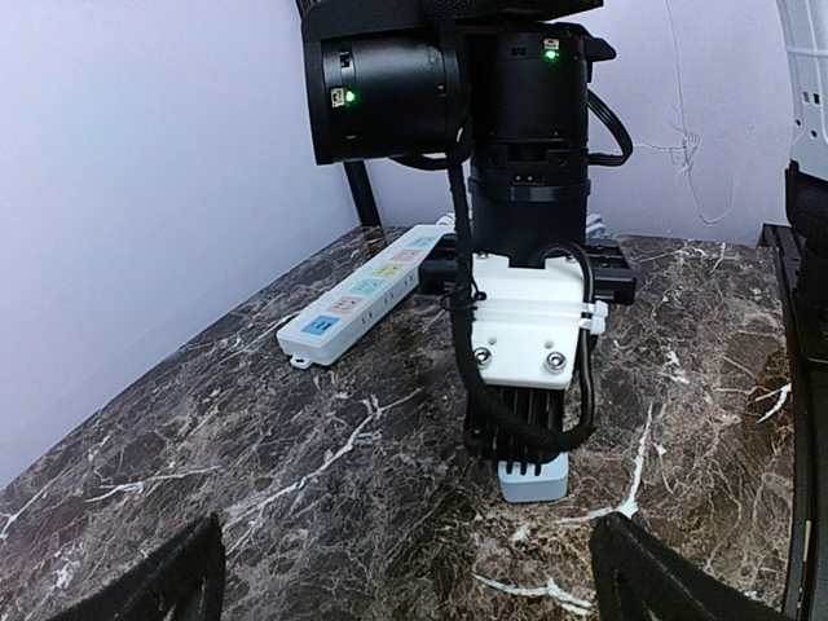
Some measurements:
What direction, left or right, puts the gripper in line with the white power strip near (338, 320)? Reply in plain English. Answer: The answer is left.
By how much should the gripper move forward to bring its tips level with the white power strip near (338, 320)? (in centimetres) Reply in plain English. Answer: Roughly 36.6 cm.
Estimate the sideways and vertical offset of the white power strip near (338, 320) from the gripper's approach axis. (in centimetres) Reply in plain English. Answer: You'd move 7.4 cm to the left and 11.3 cm down.
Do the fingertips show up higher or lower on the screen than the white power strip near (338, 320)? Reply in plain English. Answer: In the frame, the fingertips appear lower than the white power strip near (338, 320).
